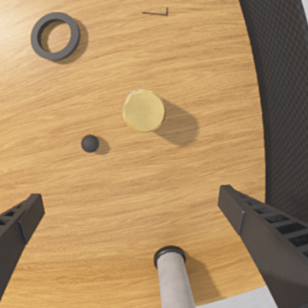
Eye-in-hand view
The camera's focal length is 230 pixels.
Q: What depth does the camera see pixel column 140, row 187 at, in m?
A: Estimated at 0.544 m.
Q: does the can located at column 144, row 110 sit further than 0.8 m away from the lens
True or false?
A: false
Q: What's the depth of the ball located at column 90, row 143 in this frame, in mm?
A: 464 mm.
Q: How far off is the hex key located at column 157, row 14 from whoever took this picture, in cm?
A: 43.5 cm or so.
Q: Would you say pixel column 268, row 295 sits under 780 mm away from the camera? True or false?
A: false
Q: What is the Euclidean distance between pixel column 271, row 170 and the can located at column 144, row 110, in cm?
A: Close to 51.2 cm.
